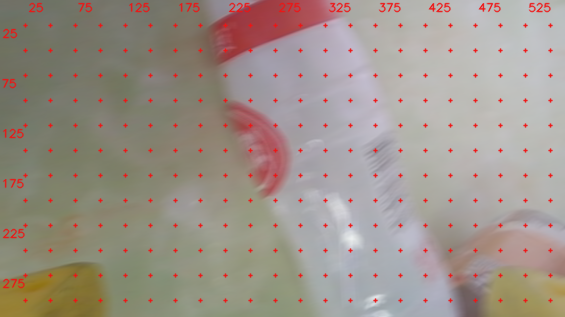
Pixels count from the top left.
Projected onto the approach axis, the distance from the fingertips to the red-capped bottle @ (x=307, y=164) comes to 6.0 cm.
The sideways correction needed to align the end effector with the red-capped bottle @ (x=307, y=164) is 0.4 cm to the right.
